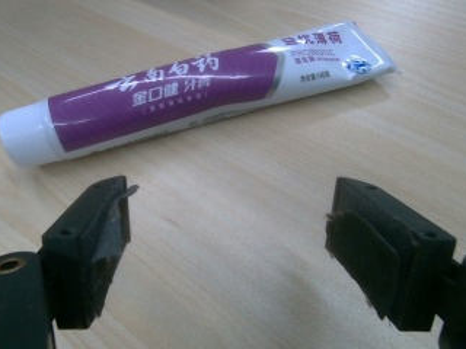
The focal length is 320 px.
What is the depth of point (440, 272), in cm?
6.4
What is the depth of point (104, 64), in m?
0.199
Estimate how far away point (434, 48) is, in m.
0.186
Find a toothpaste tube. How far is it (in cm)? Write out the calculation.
Position in the image: (182, 95)
Endpoints: (3, 142), (376, 43)
Apparent size = √((376 − 3)² + (142 − 43)²) = 386 px
Physical size ≈ 19.0 cm
Depth = focal length × physical size ÷ apparent size = 320 × 19.0 ÷ 386 = 15.8 cm
